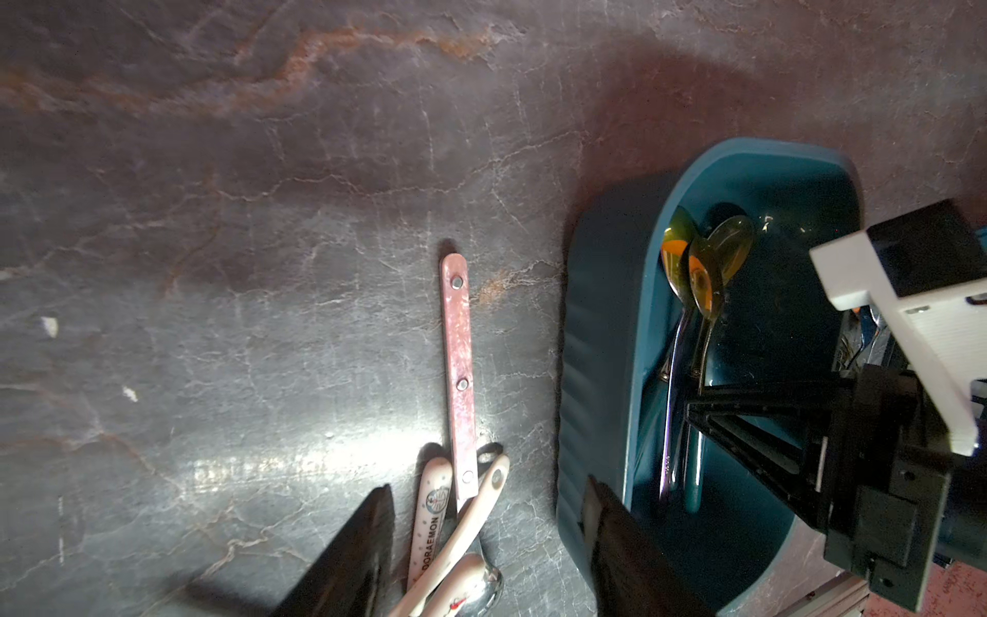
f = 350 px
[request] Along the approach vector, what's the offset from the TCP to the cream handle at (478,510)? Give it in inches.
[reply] 2.0
